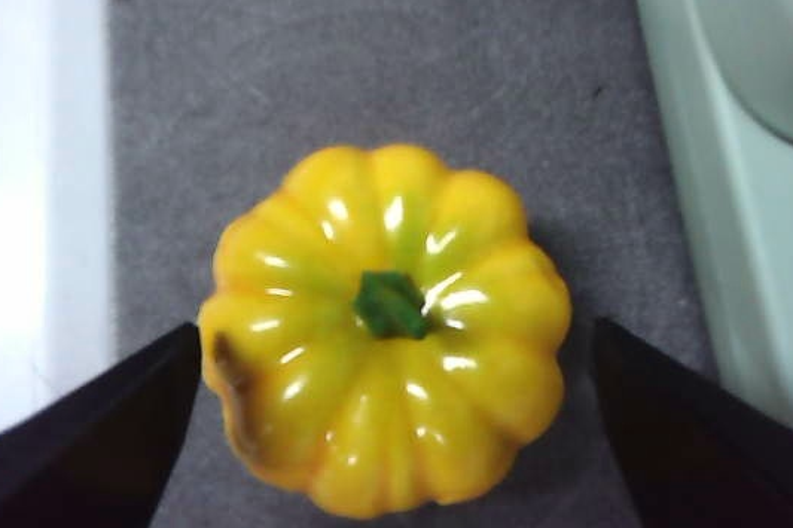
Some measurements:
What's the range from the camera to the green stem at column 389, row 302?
About 0.12 meters.

